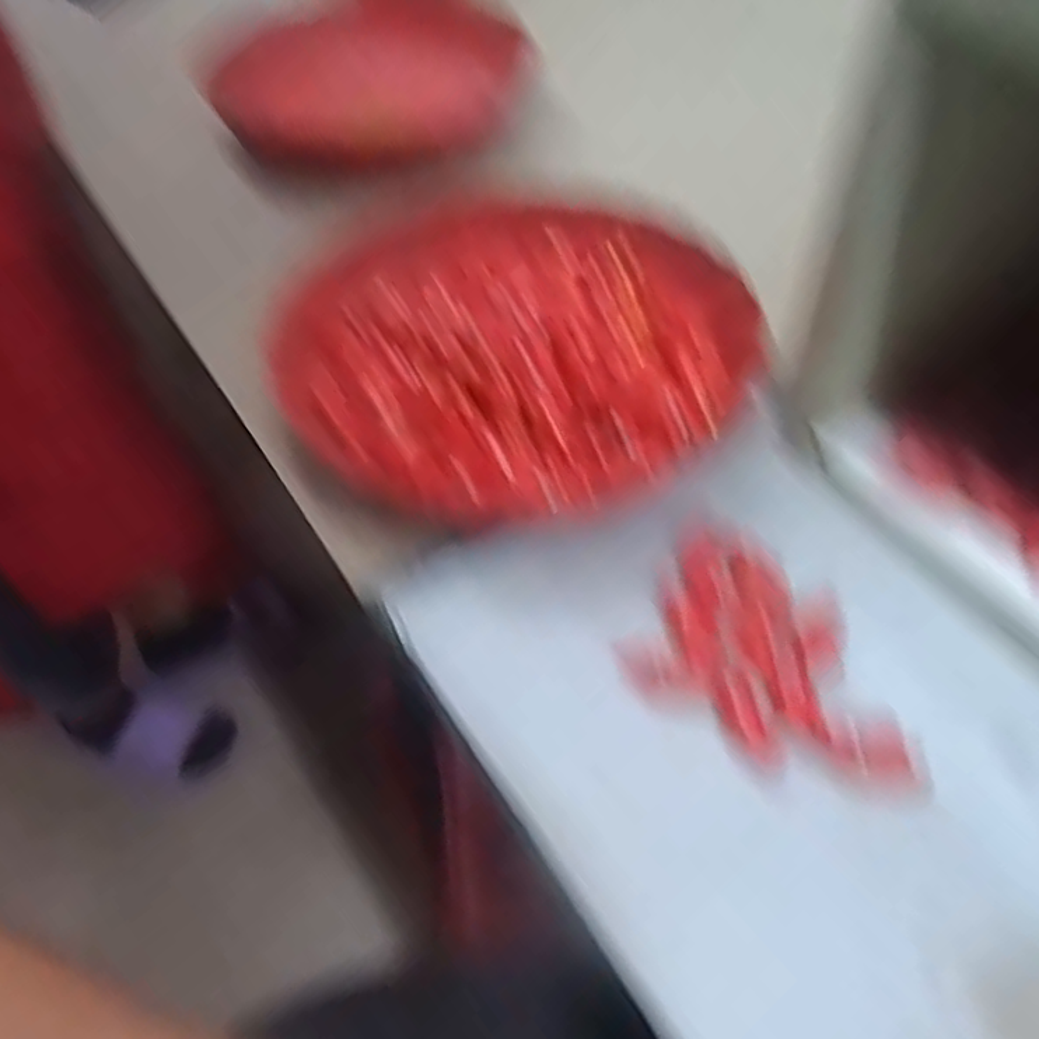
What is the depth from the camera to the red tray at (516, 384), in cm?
46.6
